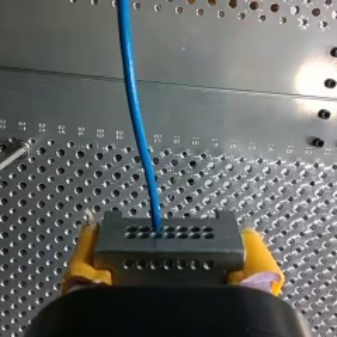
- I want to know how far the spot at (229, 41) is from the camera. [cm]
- 41.7 centimetres
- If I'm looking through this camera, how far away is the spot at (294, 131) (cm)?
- 44.3 centimetres
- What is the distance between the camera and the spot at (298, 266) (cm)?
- 48.7 centimetres
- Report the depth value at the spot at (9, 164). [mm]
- 445 millimetres
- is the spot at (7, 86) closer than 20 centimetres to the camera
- No
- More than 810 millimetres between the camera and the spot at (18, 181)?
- No
